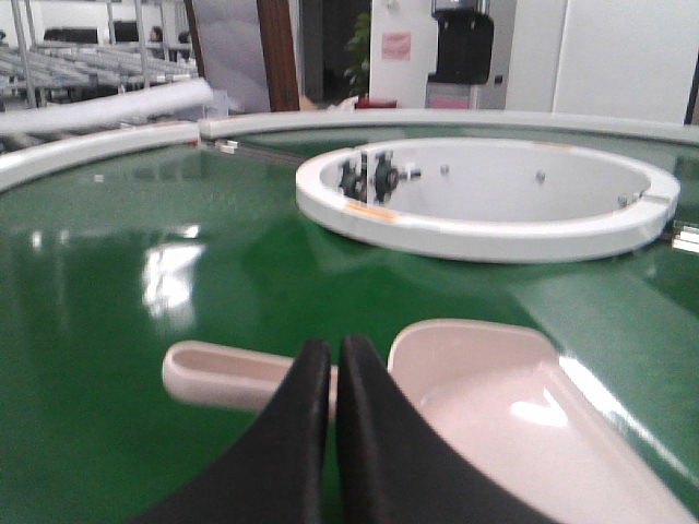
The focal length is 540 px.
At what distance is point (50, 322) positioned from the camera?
0.51 meters

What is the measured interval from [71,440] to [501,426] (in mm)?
287

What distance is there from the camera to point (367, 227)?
2.214 ft

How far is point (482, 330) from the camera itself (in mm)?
406

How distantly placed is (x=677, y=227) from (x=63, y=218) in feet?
2.83

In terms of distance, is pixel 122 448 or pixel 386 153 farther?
pixel 386 153

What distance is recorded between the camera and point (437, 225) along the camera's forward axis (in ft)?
2.12

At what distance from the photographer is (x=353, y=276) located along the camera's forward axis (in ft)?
1.98

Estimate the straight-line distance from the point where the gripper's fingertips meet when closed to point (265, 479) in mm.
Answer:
55

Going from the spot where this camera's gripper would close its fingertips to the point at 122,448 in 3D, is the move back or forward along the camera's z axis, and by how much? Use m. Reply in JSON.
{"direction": "forward", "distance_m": 0.232}

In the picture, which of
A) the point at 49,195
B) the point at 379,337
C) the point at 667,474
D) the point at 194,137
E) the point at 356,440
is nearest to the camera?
the point at 356,440

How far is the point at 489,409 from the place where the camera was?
38.7 cm

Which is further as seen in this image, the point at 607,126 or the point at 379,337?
the point at 607,126

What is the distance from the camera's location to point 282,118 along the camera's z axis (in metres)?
1.57

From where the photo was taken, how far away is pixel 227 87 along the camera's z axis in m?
2.06

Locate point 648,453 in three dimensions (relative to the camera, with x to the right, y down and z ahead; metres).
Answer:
(0.199, 0.136, 0.345)

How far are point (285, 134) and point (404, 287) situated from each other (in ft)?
3.26

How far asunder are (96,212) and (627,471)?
765 millimetres

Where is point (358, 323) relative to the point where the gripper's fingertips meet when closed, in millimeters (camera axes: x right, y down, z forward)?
(22, 49, 385)

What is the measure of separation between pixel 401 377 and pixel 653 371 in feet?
0.72

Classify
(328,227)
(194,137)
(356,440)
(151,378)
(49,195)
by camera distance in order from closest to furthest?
1. (356,440)
2. (151,378)
3. (328,227)
4. (49,195)
5. (194,137)

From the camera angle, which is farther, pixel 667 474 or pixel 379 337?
pixel 379 337

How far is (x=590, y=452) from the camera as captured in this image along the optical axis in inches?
13.69

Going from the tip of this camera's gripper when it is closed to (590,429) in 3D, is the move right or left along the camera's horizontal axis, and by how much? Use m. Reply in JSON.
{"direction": "right", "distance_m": 0.171}

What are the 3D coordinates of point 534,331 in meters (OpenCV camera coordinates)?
(0.179, 0.082, 0.489)

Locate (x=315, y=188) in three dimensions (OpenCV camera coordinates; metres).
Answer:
(-0.030, -0.077, 0.801)

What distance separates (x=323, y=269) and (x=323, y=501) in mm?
330
